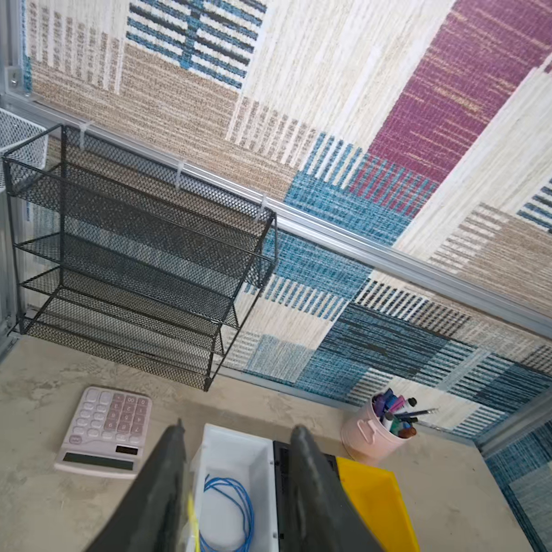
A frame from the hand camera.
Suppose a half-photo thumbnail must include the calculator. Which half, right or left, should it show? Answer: Left.
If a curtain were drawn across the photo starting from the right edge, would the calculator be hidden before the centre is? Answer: No.
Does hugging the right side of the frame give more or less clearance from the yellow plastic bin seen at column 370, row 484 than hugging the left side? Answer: Less.
